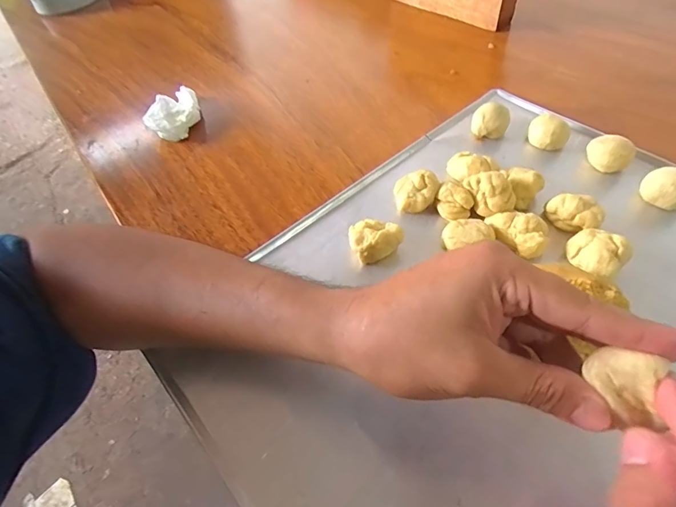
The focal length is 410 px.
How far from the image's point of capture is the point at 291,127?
463 mm

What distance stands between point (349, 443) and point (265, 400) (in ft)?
0.204

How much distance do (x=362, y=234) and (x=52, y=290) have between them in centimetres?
21.5

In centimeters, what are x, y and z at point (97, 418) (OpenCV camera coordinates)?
(-63.1, 43.2, 108.1)

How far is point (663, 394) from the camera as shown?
17.3 centimetres

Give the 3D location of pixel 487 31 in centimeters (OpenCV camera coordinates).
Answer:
(21.2, -31.5, 58.3)

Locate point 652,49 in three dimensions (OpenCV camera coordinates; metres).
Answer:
(0.398, -0.259, 0.522)

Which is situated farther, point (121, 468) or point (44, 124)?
point (44, 124)

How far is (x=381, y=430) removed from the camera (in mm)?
259

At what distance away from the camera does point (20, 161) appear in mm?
1975

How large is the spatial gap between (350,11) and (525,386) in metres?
0.787

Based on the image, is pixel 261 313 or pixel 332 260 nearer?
pixel 261 313

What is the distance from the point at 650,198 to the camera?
35.5cm

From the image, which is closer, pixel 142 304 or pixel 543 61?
pixel 142 304

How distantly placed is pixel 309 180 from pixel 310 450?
24.8 cm

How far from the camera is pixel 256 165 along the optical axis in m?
0.432

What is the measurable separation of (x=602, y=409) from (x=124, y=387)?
1212 millimetres

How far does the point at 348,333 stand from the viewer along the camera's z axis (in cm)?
20.6

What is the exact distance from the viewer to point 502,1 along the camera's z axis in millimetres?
549

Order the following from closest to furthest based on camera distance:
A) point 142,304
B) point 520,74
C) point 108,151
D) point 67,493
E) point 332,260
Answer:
point 142,304 → point 332,260 → point 520,74 → point 108,151 → point 67,493

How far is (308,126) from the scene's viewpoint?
0.465 m

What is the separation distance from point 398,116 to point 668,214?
27.4 centimetres

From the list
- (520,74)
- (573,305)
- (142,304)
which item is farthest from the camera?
(520,74)
